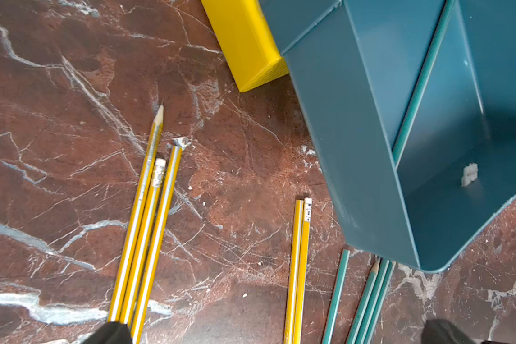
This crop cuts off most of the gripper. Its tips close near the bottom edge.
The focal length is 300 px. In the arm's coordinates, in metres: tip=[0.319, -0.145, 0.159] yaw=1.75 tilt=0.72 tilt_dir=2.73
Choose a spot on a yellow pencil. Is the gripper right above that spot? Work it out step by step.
Yellow pencil: pixel (125, 264)
Where the gripper would land: (188, 258)
Gap right in the image ≈ -0.043 m
Gap up in the image ≈ 0.000 m
Image right, in the arm's axes = (cos(yaw), sin(yaw)) = (cos(1.75), sin(1.75)) = (-0.178, 0.984)
Image up, in the arm's axes = (-sin(yaw), cos(yaw)) = (-0.984, -0.178)
Move = gap right × image right + gap up × image up = -0.043 × (-0.178, 0.984) + 0.000 × (-0.984, -0.178) = (0.008, -0.042) m
Goal = tip + move = (0.319, -0.145) + (0.008, -0.042) = (0.327, -0.187) m
Length of the move = √(0.008² + (-0.042)²) = 0.043 m
Lined up (within 0.02 m)? 0.043 ≥ 0.02, so no
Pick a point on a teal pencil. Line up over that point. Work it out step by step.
Teal pencil: pixel (344, 257)
Where the gripper would land: (188, 258)
Gap right in the image ≈ 0.142 m
Gap up in the image ≈ -0.009 m
Image right, in the arm's axes = (cos(yaw), sin(yaw)) = (cos(1.75), sin(1.75)) = (-0.178, 0.984)
Image up, in the arm's axes = (-sin(yaw), cos(yaw)) = (-0.984, -0.178)
Move = gap right × image right + gap up × image up = 0.142 × (-0.178, 0.984) + (-0.009) × (-0.984, -0.178) = (-0.016, 0.141) m
Goal = tip + move = (0.319, -0.145) + (-0.016, 0.141) = (0.303, -0.004) m
Length of the move = √((-0.016)² + 0.141²) = 0.142 m
Lined up before moving (within 0.02 m)? 0.142 ≥ 0.02, so no
